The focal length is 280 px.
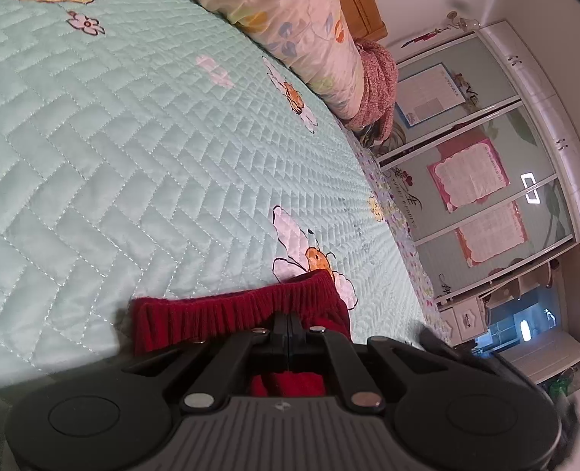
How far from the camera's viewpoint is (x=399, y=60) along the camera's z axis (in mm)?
1987

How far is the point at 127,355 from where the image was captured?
8.7 centimetres

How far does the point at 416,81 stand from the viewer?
6.537 ft

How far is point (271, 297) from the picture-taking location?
0.145 meters

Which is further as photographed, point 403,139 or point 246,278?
point 403,139

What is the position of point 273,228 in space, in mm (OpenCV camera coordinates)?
(-13, -5, 227)

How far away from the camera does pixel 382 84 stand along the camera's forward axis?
1006 mm

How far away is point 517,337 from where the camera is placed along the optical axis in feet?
9.506

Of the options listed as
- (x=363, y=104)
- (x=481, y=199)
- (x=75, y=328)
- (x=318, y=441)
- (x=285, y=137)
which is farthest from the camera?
(x=481, y=199)

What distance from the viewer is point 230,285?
0.516 ft

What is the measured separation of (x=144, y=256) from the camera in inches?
4.50

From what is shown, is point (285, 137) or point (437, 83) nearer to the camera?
point (285, 137)

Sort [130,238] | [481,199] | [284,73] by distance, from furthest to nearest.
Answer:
[481,199] → [284,73] → [130,238]

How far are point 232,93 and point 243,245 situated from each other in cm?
18.9

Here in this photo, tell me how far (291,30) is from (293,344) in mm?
568

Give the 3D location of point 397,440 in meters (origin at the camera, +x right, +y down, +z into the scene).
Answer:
(0.023, 0.042, 0.044)

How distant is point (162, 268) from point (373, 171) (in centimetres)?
118.2

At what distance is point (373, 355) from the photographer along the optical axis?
8.3 cm

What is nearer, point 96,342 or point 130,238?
point 96,342

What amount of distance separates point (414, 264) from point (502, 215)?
4.810ft

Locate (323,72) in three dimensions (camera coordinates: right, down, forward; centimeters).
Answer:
(8.8, -42.4, 64.5)

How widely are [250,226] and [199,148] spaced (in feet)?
0.218

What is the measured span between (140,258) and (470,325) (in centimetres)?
260.2
